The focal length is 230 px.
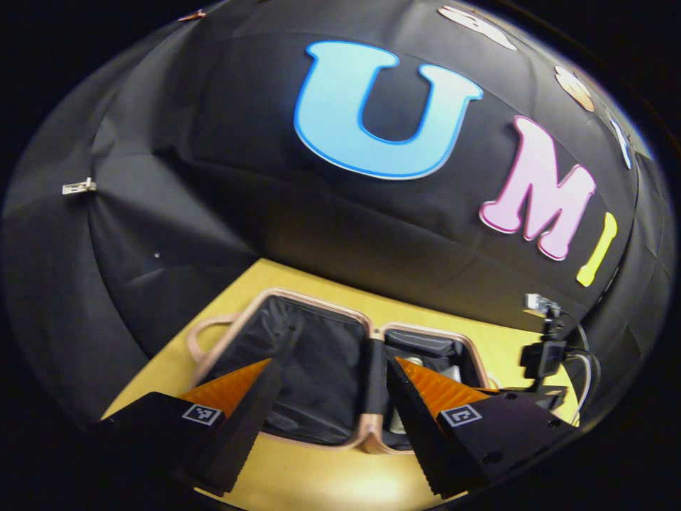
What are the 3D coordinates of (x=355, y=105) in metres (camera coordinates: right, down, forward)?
(0.023, -0.276, 0.296)

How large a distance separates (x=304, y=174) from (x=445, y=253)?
1.126 feet

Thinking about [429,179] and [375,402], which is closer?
[375,402]

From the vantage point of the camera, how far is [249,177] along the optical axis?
40.5cm

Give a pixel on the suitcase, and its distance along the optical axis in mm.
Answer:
[308,369], 311 mm

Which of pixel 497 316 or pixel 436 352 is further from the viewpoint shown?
pixel 497 316

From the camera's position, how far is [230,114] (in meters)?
0.313

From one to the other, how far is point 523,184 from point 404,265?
0.347 m

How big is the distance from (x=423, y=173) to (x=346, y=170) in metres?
0.133

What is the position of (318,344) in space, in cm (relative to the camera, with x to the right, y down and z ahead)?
(-3.8, 17.1, 36.4)

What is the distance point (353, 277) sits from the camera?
1.950 feet

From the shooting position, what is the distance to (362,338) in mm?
396

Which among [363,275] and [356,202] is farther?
[363,275]

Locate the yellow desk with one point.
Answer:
(322, 482)

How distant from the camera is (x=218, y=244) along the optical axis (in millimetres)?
541

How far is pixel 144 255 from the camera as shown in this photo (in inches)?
16.87

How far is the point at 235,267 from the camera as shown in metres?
0.588

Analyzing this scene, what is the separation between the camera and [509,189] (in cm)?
34.8

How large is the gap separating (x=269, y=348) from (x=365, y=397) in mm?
169
